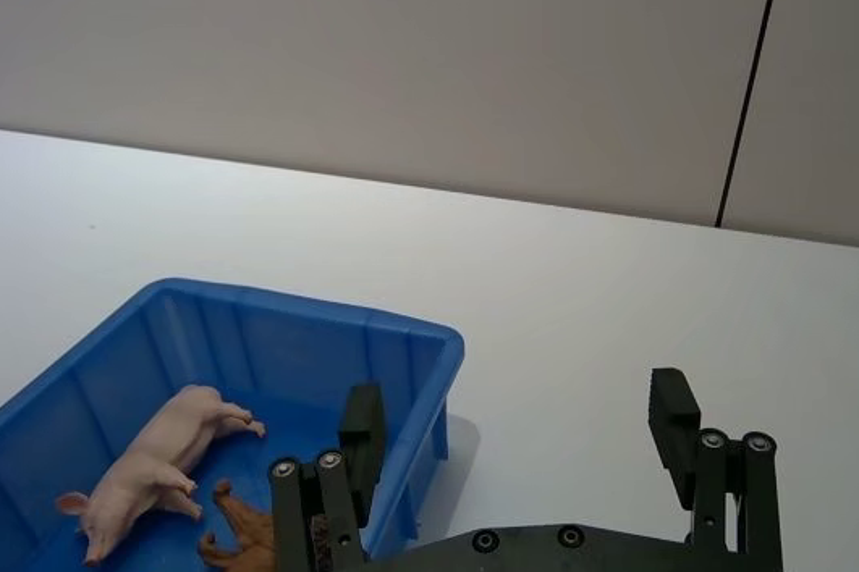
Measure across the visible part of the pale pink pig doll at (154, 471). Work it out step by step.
Real span ≈ 4.6 cm
Edge pixels: (130, 445), (195, 517)
Span in the image = √((195 - 130)² + (517 - 445)²) = 97 px
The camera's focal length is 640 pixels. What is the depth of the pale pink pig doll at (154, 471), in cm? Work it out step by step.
Distance = focal length · real span / span in the image = 640 · 4.6 / 97 = 30.4 cm
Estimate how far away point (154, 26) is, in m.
0.568
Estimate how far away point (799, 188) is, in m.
0.508
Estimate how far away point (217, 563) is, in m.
0.273
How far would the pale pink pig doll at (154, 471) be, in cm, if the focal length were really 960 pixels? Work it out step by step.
Distance = focal length · real span / span in the image = 960 · 4.6 / 97 = 45.5 cm
